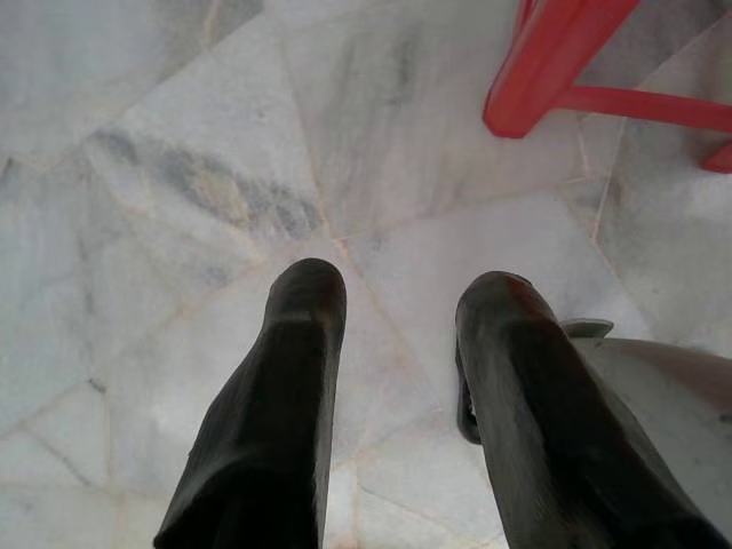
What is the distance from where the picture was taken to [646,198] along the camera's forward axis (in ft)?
2.034

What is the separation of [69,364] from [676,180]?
3.040 ft

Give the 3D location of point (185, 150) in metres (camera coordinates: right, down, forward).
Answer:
(-0.275, -0.188, 0.698)

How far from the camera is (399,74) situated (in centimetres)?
65.8

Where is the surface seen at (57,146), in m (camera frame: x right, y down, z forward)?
(-0.490, -0.203, 0.729)

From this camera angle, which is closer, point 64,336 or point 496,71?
point 496,71

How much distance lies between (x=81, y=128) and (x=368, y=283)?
516 millimetres

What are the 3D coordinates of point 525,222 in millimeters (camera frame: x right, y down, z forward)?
(217, -72, 634)

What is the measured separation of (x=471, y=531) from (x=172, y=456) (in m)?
0.449

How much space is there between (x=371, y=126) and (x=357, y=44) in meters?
0.124

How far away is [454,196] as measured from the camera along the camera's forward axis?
25.37 inches

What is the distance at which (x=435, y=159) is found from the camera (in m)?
0.649

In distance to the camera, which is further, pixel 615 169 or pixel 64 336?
pixel 64 336

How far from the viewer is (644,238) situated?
2.032 ft

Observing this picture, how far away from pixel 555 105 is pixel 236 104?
44.6cm

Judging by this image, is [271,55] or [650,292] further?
[271,55]

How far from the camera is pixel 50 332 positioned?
0.726 m

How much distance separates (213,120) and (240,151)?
0.065 metres

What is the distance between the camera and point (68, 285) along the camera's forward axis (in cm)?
72.3

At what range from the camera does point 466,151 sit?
2.113 ft

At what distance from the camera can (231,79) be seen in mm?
691
